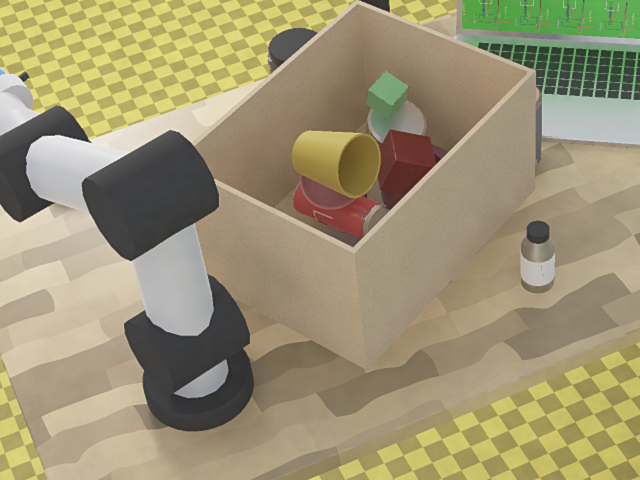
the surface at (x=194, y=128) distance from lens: 2.38 m
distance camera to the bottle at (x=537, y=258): 2.03 m
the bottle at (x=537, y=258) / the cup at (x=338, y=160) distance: 0.30 m
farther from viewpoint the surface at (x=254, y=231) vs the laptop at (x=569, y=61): the laptop at (x=569, y=61)
